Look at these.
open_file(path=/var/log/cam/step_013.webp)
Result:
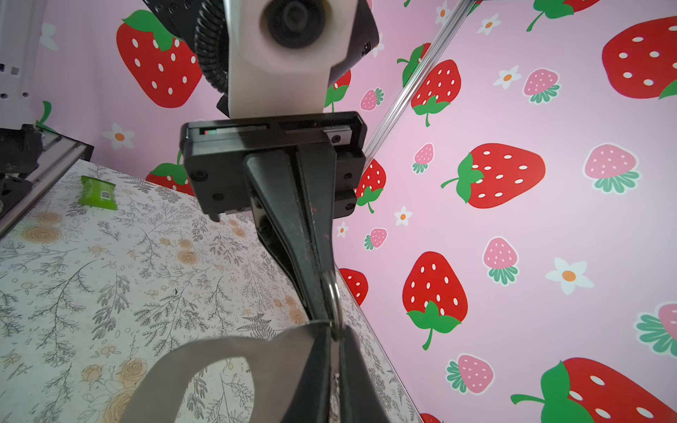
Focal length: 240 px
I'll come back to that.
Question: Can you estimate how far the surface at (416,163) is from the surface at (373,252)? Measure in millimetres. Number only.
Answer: 310

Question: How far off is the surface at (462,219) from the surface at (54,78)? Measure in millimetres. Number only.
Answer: 991

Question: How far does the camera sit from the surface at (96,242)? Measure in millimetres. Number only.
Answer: 403

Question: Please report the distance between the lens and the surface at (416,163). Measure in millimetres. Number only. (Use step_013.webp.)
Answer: 780

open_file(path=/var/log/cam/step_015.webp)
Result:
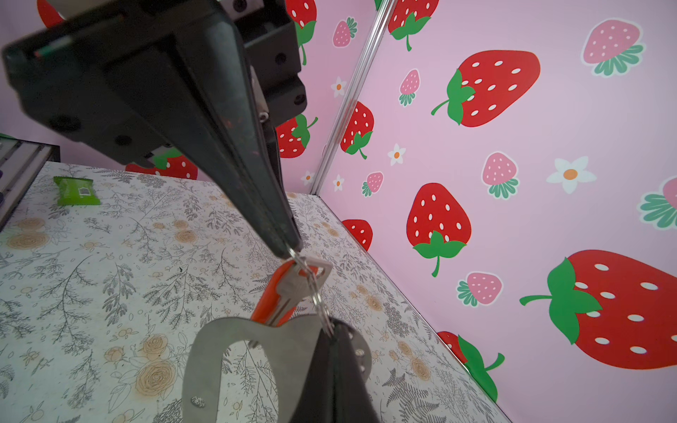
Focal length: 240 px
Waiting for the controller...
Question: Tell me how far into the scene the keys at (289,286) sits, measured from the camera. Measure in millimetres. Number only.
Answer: 99

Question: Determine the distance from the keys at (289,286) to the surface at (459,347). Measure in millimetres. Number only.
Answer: 612

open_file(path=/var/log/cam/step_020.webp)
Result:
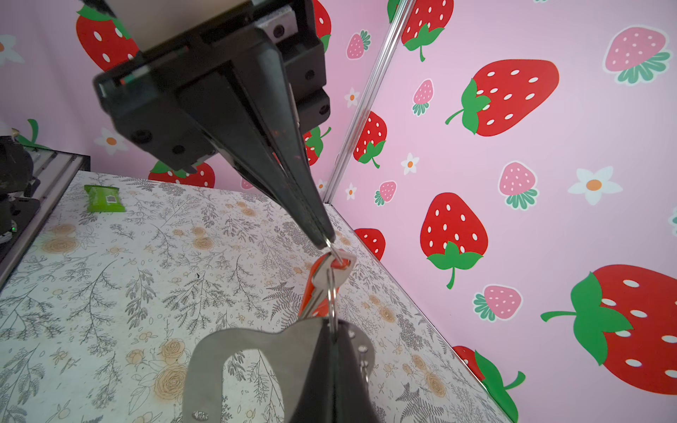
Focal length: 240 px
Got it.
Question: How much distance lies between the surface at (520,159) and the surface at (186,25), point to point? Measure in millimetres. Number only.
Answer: 613

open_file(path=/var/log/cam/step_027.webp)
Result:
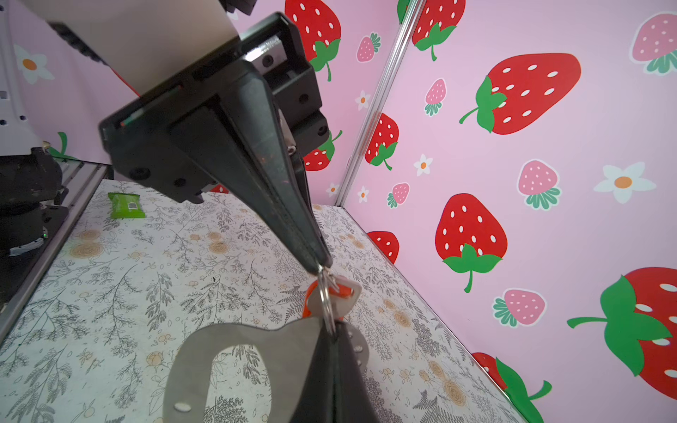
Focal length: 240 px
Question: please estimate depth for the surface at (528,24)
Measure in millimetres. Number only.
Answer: 525

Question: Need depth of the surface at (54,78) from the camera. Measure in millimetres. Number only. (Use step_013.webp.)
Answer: 512

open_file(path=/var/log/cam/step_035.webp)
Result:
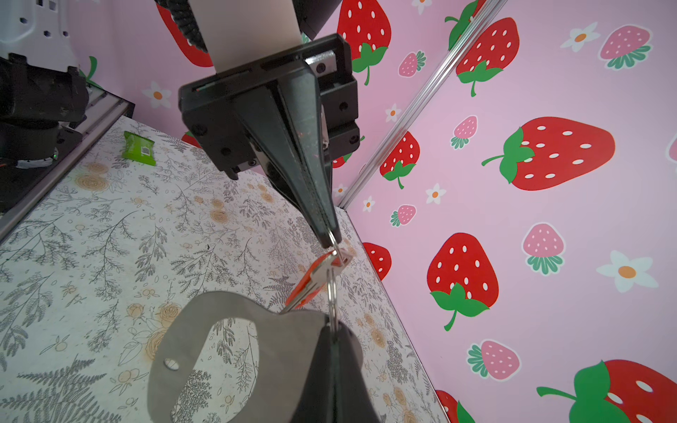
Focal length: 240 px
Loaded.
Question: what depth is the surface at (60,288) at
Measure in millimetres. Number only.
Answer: 274

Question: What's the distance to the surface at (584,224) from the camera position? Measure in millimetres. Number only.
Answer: 449

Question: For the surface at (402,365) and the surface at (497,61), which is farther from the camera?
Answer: surface at (497,61)

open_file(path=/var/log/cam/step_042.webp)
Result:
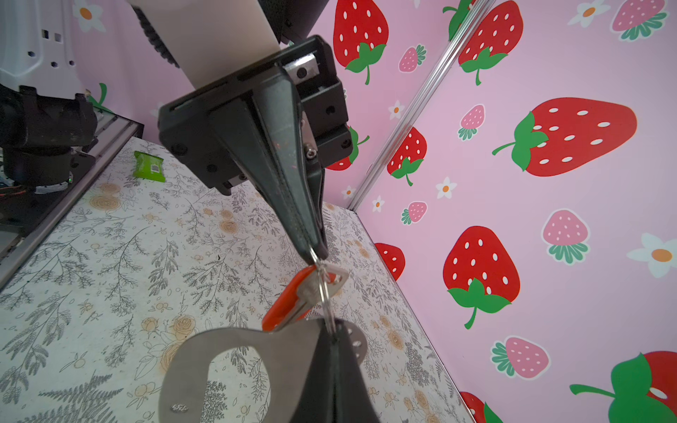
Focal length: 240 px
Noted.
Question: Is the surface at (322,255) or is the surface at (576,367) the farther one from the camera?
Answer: surface at (576,367)

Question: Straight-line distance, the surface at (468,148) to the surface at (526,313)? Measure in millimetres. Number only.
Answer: 401

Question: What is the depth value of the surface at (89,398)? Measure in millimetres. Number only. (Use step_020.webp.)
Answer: 251

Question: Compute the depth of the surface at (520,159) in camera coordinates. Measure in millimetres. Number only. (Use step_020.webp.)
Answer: 504

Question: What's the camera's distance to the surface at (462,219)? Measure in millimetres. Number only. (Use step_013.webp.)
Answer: 619

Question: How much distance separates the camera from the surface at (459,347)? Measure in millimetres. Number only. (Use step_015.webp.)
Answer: 549

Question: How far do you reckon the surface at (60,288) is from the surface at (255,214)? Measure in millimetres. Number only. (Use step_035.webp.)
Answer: 346

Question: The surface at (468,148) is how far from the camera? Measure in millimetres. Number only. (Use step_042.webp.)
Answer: 663

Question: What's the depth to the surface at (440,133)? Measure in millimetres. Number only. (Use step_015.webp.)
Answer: 628

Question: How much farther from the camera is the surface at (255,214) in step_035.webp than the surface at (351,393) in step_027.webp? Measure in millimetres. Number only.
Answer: 528

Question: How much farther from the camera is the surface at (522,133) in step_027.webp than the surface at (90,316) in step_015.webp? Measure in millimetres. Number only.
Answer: 208

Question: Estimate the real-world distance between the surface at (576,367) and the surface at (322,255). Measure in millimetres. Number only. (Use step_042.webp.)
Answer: 567

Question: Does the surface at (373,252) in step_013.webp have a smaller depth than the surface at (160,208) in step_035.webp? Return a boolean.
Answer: false

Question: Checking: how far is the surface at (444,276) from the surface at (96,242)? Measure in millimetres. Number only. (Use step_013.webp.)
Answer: 728

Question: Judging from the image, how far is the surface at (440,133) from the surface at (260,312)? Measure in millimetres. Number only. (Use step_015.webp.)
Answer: 650

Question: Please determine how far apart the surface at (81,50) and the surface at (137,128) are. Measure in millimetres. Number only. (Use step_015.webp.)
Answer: 33

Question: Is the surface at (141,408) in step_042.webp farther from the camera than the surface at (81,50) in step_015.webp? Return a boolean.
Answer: true

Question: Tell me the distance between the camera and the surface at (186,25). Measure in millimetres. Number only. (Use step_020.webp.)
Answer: 100

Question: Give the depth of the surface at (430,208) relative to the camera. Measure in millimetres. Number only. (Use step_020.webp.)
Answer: 660

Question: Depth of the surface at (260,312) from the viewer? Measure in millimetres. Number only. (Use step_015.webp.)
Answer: 104

